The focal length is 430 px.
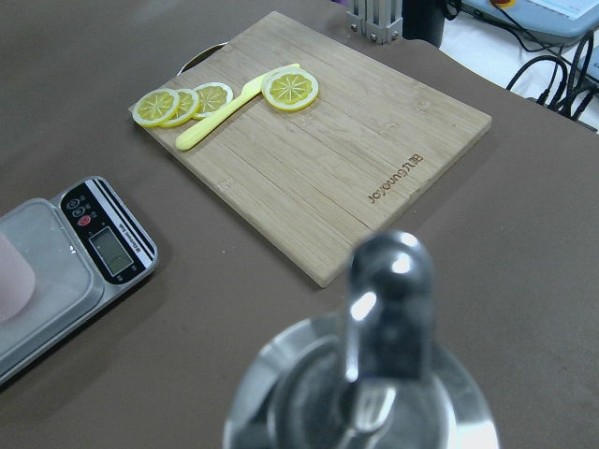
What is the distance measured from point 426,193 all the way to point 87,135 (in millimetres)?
399

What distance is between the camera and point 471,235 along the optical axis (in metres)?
0.375

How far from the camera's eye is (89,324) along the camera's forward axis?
0.379 m

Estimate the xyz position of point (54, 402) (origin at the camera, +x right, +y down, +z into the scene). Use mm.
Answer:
(-197, 144, 346)

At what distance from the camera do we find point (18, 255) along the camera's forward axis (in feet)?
1.088

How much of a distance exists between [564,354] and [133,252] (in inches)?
14.07

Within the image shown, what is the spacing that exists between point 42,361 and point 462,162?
0.418 m

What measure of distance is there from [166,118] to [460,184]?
316 mm

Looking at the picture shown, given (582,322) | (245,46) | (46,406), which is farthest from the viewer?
(245,46)

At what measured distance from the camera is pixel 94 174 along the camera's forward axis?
1.582 ft

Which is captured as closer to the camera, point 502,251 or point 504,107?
point 502,251

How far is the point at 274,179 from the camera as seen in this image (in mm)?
420

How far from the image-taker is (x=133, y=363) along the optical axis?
35.5 cm

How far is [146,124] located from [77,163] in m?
0.096

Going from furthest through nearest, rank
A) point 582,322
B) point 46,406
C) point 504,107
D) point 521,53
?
point 521,53 > point 504,107 > point 46,406 > point 582,322

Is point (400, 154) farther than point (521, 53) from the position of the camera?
No

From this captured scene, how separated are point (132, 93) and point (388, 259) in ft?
1.529

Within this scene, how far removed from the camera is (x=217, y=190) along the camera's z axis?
0.425 m

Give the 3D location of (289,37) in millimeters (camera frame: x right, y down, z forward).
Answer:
(-14, -232, 541)

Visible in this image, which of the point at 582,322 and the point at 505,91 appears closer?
the point at 582,322

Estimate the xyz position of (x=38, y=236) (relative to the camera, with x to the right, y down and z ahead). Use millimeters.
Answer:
(-239, 12, 395)

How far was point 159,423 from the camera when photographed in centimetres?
32.6

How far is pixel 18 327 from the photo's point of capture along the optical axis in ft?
1.130
